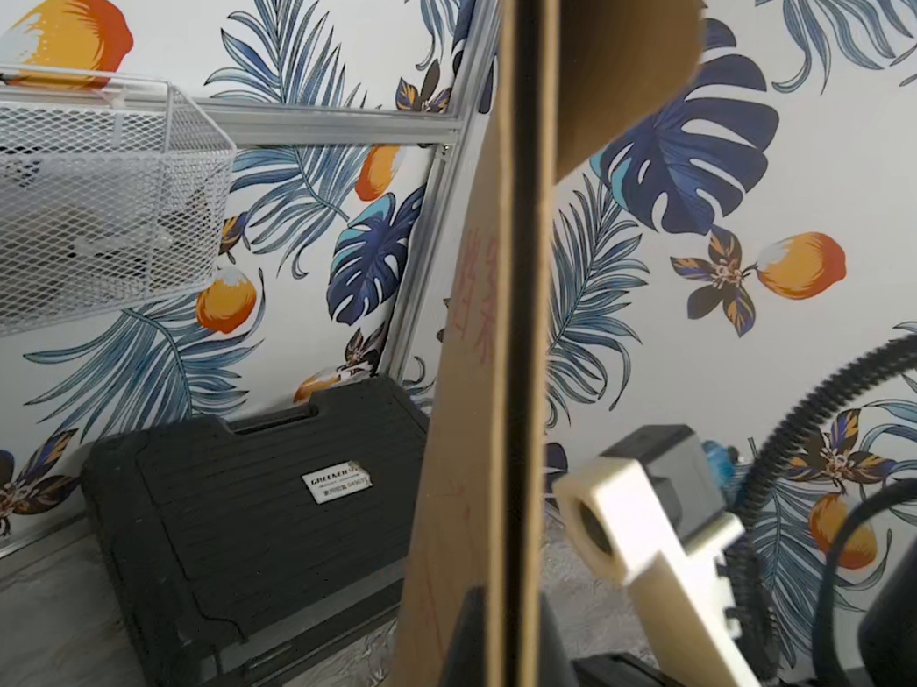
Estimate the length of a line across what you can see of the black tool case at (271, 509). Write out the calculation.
Actual size ~ 25.9 cm
Opposite edges: (243, 421), (320, 659)
Size in pixels = sqrt((320 - 243)**2 + (659 - 421)**2) = 250 px
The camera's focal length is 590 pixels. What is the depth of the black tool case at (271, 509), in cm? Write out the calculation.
Depth = focal length * actual size / size in pixels = 590 * 25.9 / 250 = 61.1 cm
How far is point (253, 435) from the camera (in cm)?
65.6
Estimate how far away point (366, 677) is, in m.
0.552
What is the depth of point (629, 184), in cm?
76.6
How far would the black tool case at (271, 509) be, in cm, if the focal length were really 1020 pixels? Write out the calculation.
Depth = focal length * actual size / size in pixels = 1020 * 25.9 / 250 = 105.7 cm
